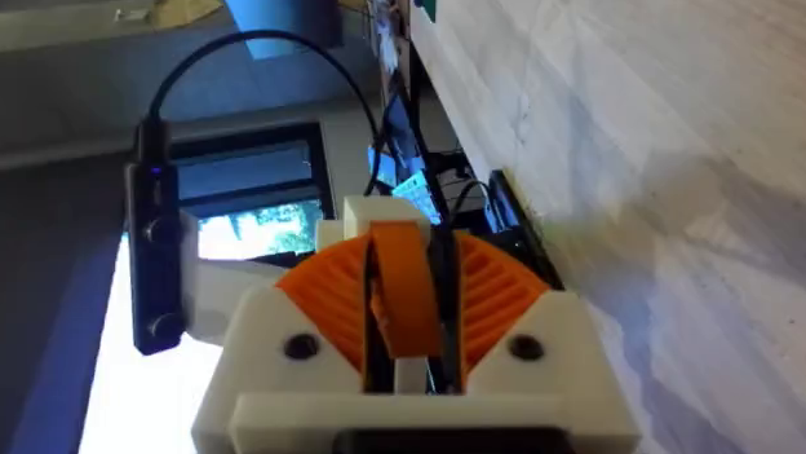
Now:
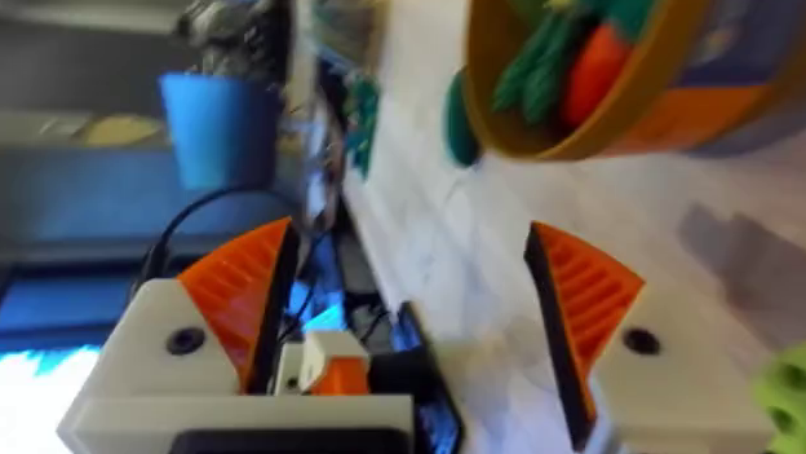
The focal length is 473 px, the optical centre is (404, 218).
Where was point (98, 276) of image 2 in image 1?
[204, 157]
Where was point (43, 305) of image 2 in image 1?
hidden
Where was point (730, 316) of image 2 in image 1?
out of view
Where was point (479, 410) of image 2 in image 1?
[601, 312]
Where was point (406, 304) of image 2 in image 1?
[498, 172]
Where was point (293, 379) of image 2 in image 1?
hidden
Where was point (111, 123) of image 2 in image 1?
[175, 1]
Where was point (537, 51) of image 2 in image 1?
out of view
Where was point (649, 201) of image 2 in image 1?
out of view
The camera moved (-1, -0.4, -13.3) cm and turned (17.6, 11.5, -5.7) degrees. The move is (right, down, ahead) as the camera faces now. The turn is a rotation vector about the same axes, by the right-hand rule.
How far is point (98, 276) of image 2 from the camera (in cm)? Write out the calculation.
Same point in image 1: (204, 157)
Lens distortion: small
With the camera's turn undone = (204, 157) rotated by (-17.6, -11.5, 5.7) degrees = (80, 278)
Disparity in x = 80 - 98 = -18 px
Pixels from centre = 80 - 404 = -324 px
Depth = (focal length * move right - pixels from centre * move ahead) / disparity = (473 * (-1) - (-324) * (-13.3)) / (-18) = (-473 - 4309.2) / (-18) = -4782.2 / (-18) = 265.7 cm
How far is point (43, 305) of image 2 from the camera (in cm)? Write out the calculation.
Same point in image 1: hidden, so can't triangulate
Estimated depth: about 243.5 cm
